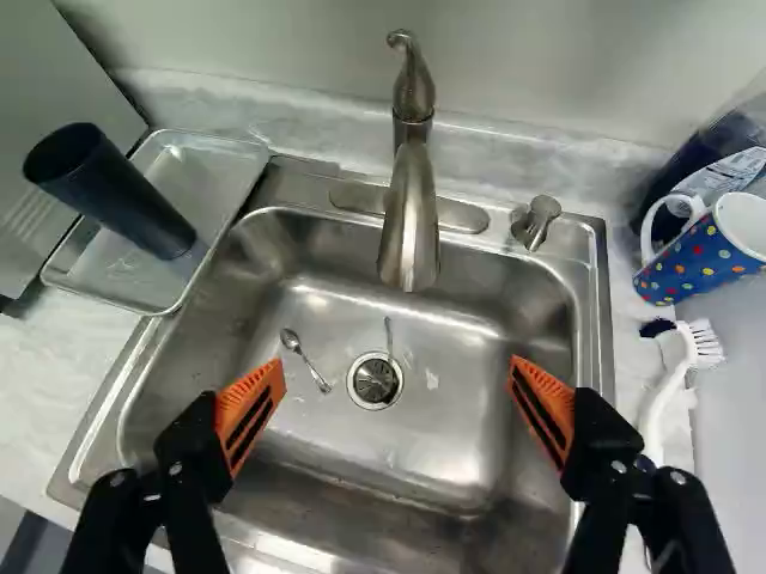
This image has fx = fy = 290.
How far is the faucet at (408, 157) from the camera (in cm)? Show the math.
True size ≈ 20.3 cm
Edges: (408, 31), (408, 291)
Apparent size = 291 - 31 = 260 px
Distance from the camera = focal length · true size / apparent size = 290 · 20.3 / 260 = 22.6 cm
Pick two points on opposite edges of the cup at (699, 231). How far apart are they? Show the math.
True size ≈ 10.8 cm
Edges: (699, 197), (699, 292)
Apparent size = 292 - 197 = 95 px
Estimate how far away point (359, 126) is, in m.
0.444
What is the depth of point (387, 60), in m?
0.376
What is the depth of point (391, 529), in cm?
39.4
